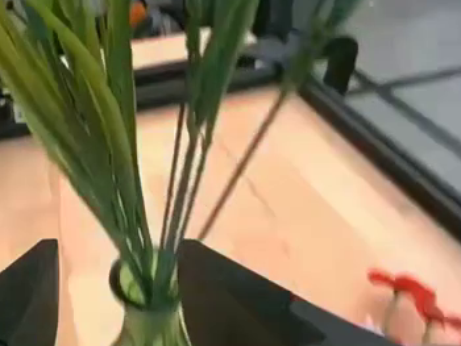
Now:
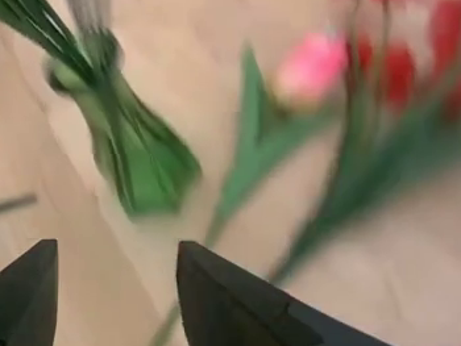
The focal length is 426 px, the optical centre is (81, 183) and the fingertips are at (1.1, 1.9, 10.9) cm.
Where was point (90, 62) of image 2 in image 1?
[154, 278]
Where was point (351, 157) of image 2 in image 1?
out of view
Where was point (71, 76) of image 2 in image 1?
[133, 286]
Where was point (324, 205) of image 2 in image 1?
out of view
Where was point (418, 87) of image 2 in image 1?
out of view
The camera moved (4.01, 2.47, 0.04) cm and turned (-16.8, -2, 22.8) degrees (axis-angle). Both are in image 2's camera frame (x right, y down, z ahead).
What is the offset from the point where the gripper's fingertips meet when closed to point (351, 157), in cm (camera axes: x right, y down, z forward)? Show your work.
Match in image 1: out of view, so can't triangulate
Estimated depth ≈ 24.8 cm
Right of the camera = (x - centre x) × depth / focal length = (351 - 81) × 24.8 / 426 = 15.7 cm
Down from the camera = (y - centre y) × depth / focal length = (157 - 183) × 24.8 / 426 = -1.5 cm
From the fingertips = (right, down, depth) - fingertips = (15.7, -1.5, 24.8) - (1.1, 1.9, 10.9) = (14.6, -3.4, 13.9) cm
If I closed now, would that point be between the fingertips? no
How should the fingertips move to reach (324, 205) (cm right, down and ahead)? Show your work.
Match in image 1: out of view, so can't triangulate
Estimated depth ≈ 24.3 cm
Right of the camera = (x - centre x) × depth / focal length = (324 - 81) × 24.3 / 426 = 13.9 cm
Down from the camera = (y - centre y) × depth / focal length = (205 - 183) × 24.3 / 426 = 1.3 cm
From the fingertips = (right, down, depth) - fingertips = (13.9, 1.3, 24.3) - (1.1, 1.9, 10.9) = (12.8, -0.6, 13.4) cm
If I closed now, would that point be between the fingertips? no
